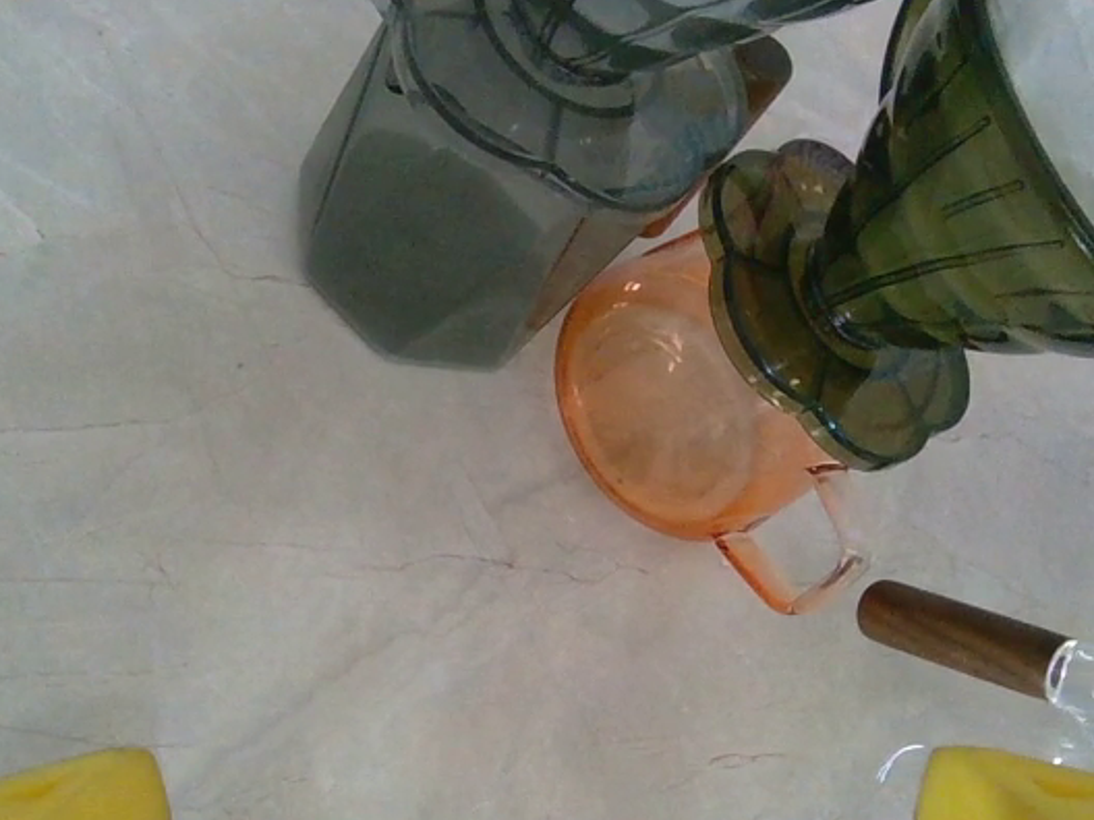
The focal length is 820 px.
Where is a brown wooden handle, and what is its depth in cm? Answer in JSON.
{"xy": [999, 649], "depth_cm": 24.2}
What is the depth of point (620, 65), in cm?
16.9
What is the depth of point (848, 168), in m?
0.232
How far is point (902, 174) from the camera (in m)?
0.164
